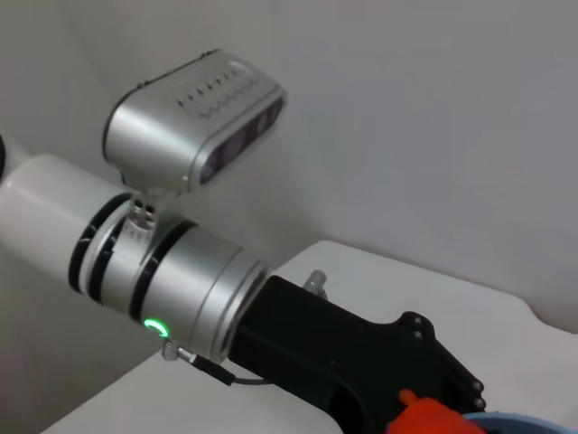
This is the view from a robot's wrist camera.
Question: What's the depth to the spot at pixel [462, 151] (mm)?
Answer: Around 526 mm.

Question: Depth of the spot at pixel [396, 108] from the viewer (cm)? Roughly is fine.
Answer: 56 cm from the camera.

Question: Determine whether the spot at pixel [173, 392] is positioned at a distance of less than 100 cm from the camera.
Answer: yes

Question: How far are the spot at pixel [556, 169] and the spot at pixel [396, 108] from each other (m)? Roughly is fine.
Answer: About 0.17 m, straight-line.

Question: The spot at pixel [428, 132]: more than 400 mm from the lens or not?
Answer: yes

